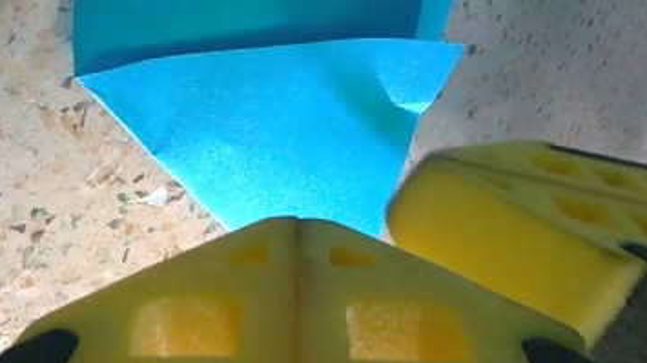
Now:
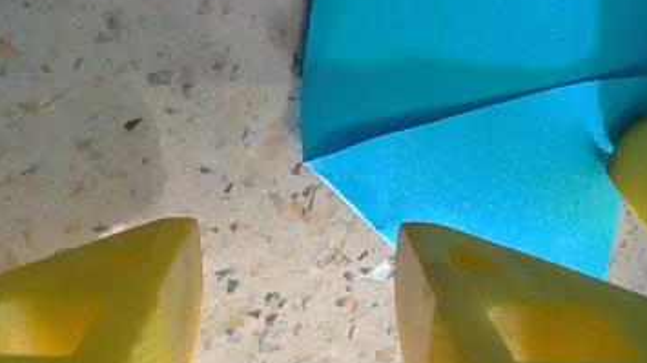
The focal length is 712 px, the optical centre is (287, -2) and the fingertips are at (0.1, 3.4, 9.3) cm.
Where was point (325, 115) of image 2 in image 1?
[100, 31]
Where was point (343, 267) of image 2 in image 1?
[117, 188]
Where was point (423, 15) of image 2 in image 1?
out of view
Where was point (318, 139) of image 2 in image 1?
[91, 55]
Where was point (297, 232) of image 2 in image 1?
[68, 148]
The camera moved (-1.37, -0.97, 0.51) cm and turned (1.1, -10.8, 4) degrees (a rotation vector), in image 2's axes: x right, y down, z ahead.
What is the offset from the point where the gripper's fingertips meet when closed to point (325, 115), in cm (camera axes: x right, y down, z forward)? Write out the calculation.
Match in image 1: (100, 31)
Lens distortion: small
Corrected for the turn = (100, 31) rotated by (-1.1, 10.8, -4) degrees = (241, 52)
Disparity in x = 241 - 325 = -84 px
Pixels from centre = 241 - 287 = -46 px
Depth = (focal length · move right - pixels from centre · move ahead) / disparity = (712 · (-1.37) - (-46) · 0.51) / (-84) = (-975.44 - (-23.46)) / (-84) = -951.98 / (-84) = 11.3 cm
Right of the camera = (x - centre x) · depth / focal length = (325 - 287) · 11.3 / 712 = 0.6 cm
Down from the camera = (y - centre y) · depth / focal length = (115 - (-2)) · 11.3 / 712 = 1.9 cm
From the fingertips = (right, down, depth) - fingertips = (0.6, 1.9, 11.3) - (0.1, 3.4, 9.3) = (0.5, -1.5, 2.0) cm
Between the fingers? no
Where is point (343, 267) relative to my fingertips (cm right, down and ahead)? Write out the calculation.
Match in image 1: (117, 188)
Lens distortion: small
Corrected for the turn = (117, 188) rotated by (-1.1, 10.8, -4) degrees = (267, 204)
Disparity in x = 267 - 343 = -76 px
Pixels from centre = 267 - 287 = -20 px
Depth = (focal length · move right - pixels from centre · move ahead) / disparity = (712 · (-1.37) - (-20) · 0.51) / (-76) = (-975.44 - (-10.2)) / (-76) = -965.24 / (-76) = 12.7 cm
Right of the camera = (x - centre x) · depth / focal length = (343 - 287) · 12.7 / 712 = 1.0 cm
Down from the camera = (y - centre y) · depth / focal length = (267 - (-2)) · 12.7 / 712 = 4.8 cm
From the fingertips = (right, down, depth) - fingertips = (1.0, 4.8, 12.7) - (0.1, 3.4, 9.3) = (0.9, 1.4, 3.4) cm
Between the fingers? no
